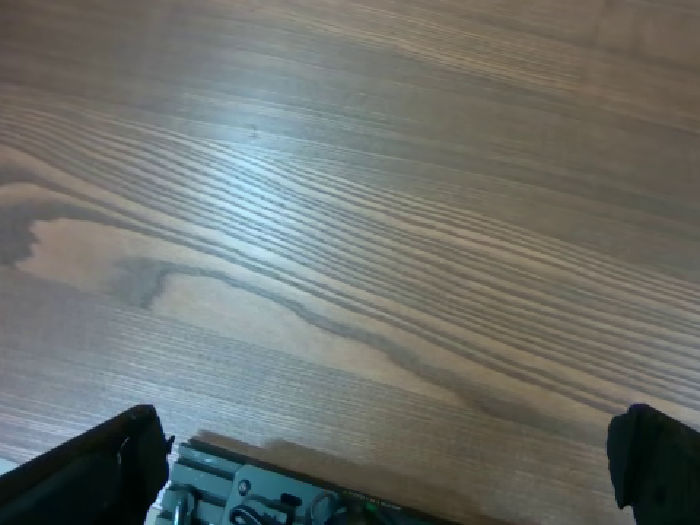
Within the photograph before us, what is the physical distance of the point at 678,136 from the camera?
36.4cm

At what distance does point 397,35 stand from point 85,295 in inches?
13.33

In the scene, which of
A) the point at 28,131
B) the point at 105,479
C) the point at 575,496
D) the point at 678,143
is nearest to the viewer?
the point at 105,479

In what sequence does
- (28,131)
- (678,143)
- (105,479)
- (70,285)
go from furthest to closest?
1. (28,131)
2. (70,285)
3. (678,143)
4. (105,479)

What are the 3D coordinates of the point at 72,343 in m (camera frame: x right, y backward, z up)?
(-0.221, -0.400, -0.065)

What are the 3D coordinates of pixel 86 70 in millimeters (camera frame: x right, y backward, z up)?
(-230, -438, 169)

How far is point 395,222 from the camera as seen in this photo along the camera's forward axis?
381mm

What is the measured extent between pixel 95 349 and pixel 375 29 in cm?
35.2

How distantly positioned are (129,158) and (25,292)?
13.8cm

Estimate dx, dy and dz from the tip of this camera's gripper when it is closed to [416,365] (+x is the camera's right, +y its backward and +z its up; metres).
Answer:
(0.043, -0.268, -0.045)

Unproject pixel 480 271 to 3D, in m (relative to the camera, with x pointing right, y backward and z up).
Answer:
(0.104, -0.367, -0.007)

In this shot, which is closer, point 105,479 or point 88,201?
point 105,479

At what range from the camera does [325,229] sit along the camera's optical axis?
1.272 feet

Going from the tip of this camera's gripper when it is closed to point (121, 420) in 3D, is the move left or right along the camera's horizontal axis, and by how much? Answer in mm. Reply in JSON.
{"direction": "left", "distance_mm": 49}

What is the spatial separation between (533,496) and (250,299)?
0.862ft

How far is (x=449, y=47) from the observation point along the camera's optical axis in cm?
39.8

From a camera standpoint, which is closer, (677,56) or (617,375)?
(617,375)

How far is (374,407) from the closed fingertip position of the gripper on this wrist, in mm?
278

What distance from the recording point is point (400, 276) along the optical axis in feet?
1.228

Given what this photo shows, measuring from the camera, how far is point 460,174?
38.1cm

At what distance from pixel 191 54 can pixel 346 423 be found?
13.36 inches

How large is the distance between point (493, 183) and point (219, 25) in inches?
10.92

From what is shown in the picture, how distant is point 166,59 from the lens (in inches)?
16.92

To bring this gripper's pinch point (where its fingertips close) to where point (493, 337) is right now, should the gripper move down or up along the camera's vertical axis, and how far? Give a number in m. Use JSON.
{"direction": "down", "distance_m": 0.024}

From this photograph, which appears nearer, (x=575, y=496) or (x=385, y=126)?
(x=575, y=496)

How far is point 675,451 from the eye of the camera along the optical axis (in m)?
0.073

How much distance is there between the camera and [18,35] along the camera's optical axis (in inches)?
17.79
